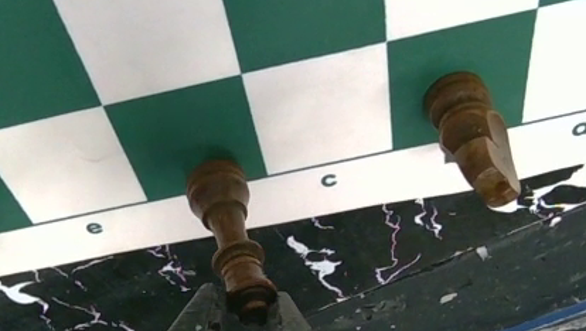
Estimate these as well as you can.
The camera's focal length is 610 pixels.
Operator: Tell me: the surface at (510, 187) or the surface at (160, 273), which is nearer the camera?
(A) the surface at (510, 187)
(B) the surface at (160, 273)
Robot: (A)
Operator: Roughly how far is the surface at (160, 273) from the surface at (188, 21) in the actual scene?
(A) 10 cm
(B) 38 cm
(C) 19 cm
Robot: (A)
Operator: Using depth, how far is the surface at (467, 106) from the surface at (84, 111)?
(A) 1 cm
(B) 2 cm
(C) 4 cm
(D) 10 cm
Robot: (D)
